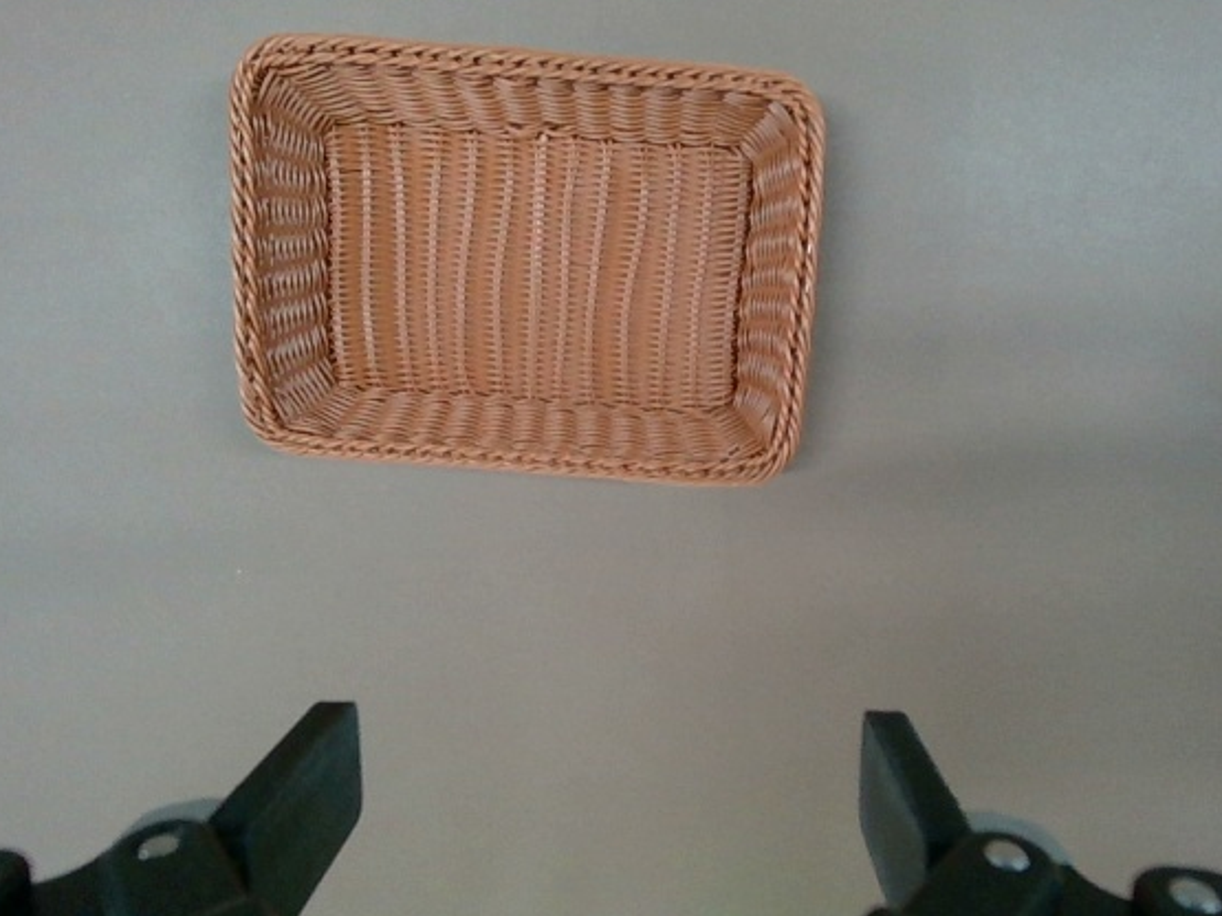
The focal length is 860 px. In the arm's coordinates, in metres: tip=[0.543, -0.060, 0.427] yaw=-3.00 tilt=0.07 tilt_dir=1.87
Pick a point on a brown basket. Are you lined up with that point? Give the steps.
Brown basket: pixel (533, 260)
Going straight down, the gripper lands at: (643, 437)
Error right in the image ≈ -0.070 m
Error up in the image ≈ 0.115 m
Image right, in the arm's axes = (cos(yaw), sin(yaw)) = (cos(-3.00), sin(-3.00)) = (-0.990, -0.141)
Image up, in the arm's axes = (-sin(yaw), cos(yaw)) = (0.141, -0.990)
Move = error right · image right + error up · image up = -0.070 · (-0.990, -0.141) + 0.115 · (0.141, -0.990) = (0.086, -0.104) m
Target = tip + move = (0.543, -0.060) + (0.086, -0.104) = (0.629, -0.164) m
Length of the move = √(0.086² + (-0.104)²) = 0.135 m
Lined up (within 0.02 m)? 0.135 ≥ 0.02, so no
